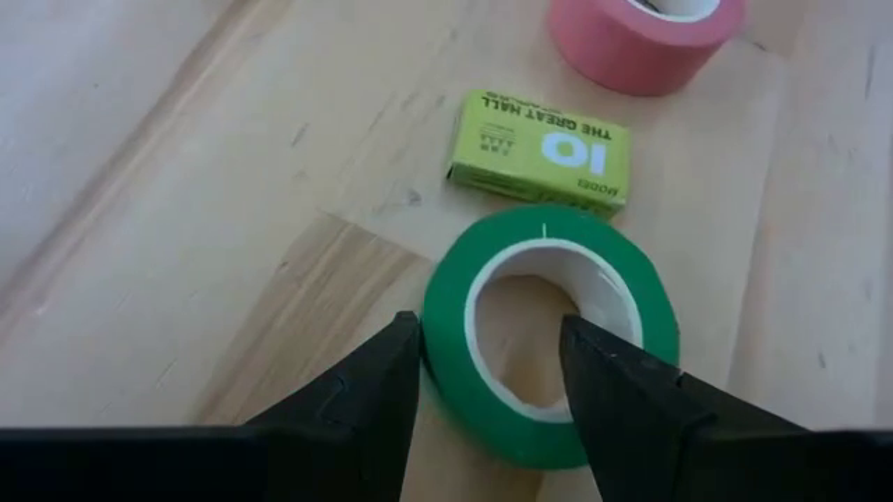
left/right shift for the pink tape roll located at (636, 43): right 2.0 inches
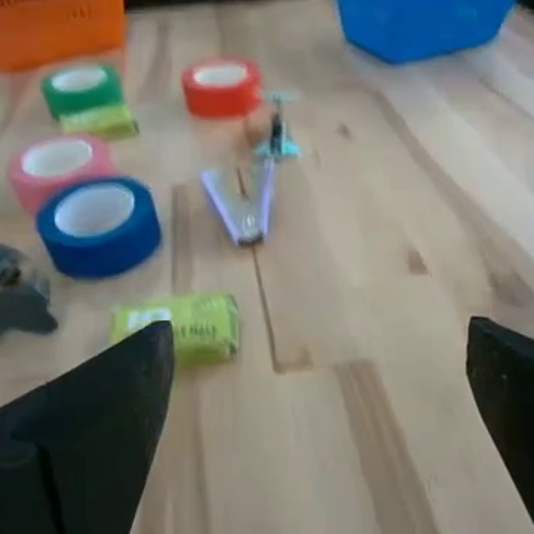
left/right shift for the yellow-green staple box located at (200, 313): left 1.9 inches
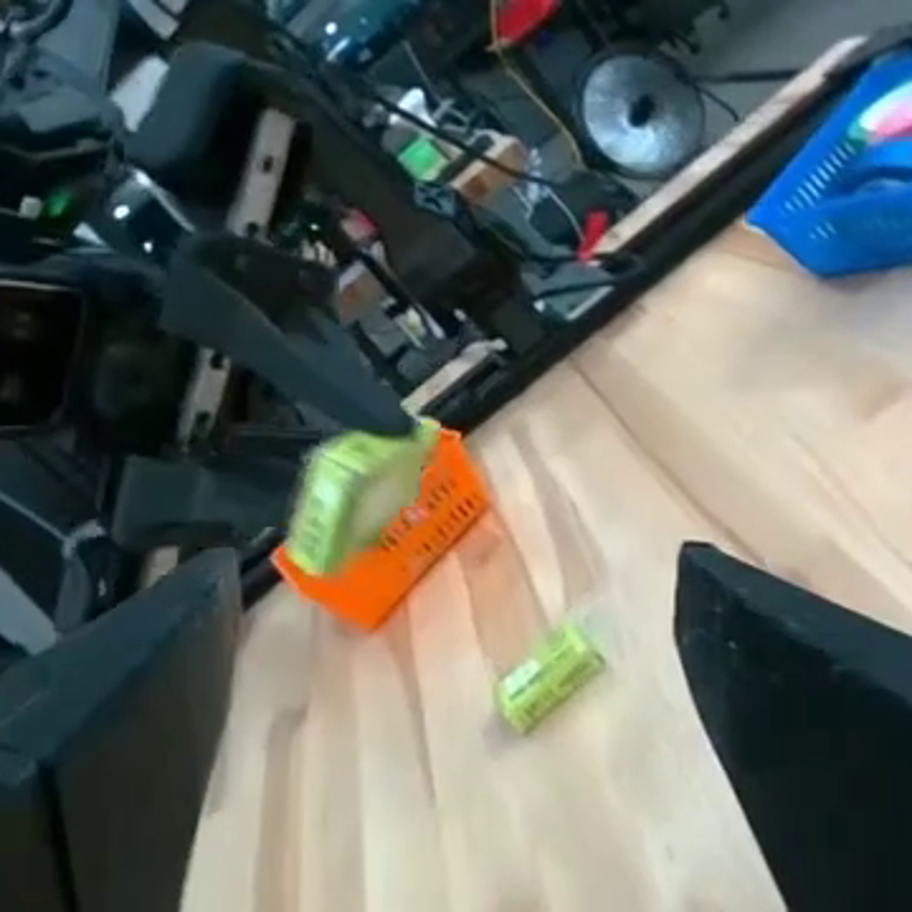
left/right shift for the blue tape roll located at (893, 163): right 9.7 inches
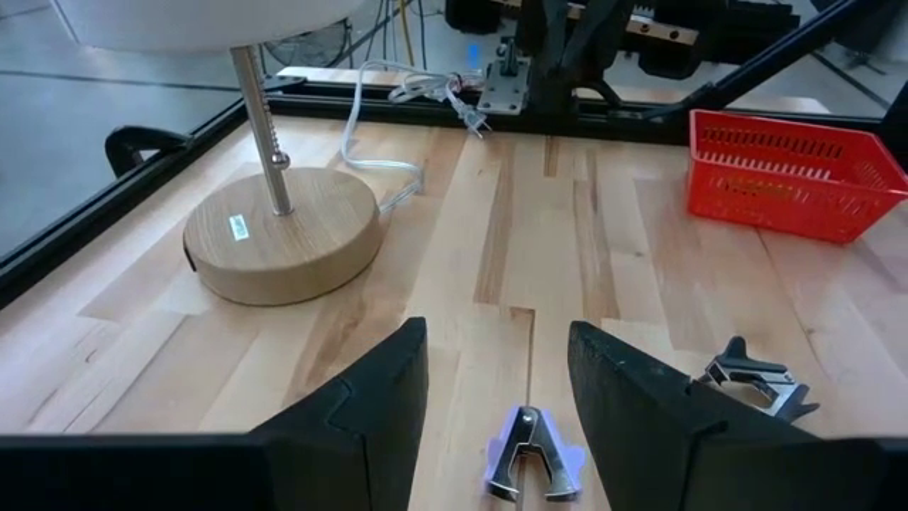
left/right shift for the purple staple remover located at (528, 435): right 1.0 inches
